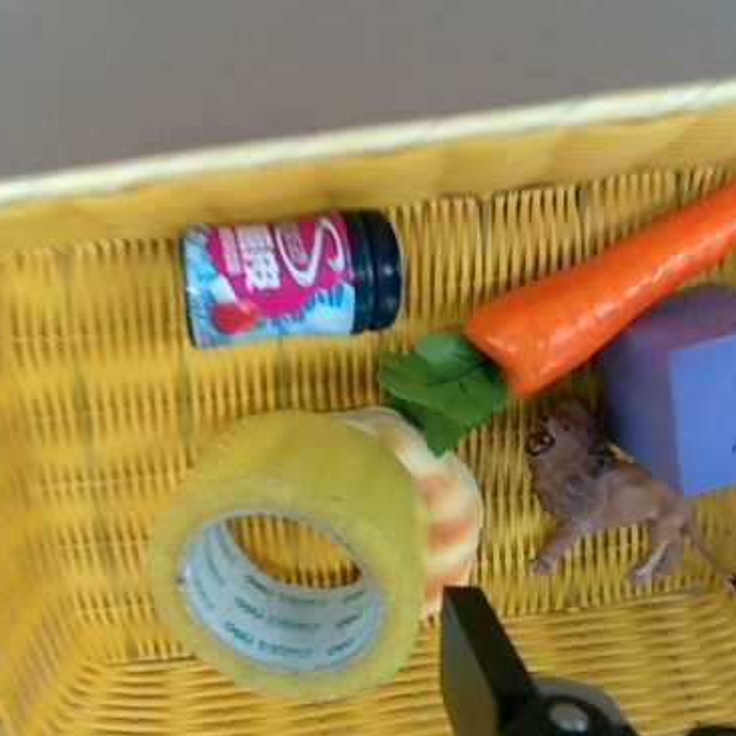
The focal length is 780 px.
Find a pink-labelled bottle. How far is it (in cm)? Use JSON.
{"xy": [287, 281], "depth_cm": 28.2}
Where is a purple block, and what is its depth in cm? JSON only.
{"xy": [718, 386], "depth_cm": 29.5}
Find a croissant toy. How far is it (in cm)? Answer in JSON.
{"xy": [448, 502], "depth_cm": 33.0}
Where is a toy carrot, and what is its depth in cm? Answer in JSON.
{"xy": [628, 281], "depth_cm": 30.9}
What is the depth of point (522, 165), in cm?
28.9
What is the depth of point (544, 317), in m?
0.31
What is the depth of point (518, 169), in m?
0.29
